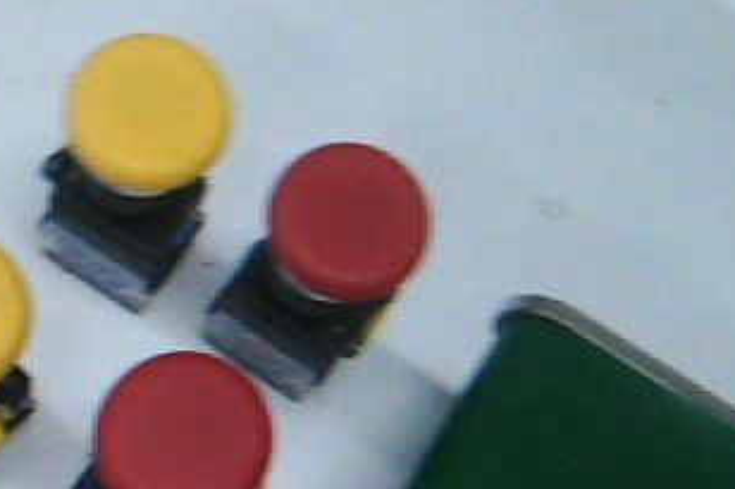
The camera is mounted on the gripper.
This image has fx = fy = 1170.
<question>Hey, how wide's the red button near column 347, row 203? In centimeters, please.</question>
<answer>3.6 cm</answer>
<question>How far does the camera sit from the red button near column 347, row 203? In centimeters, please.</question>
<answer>26.0 cm</answer>
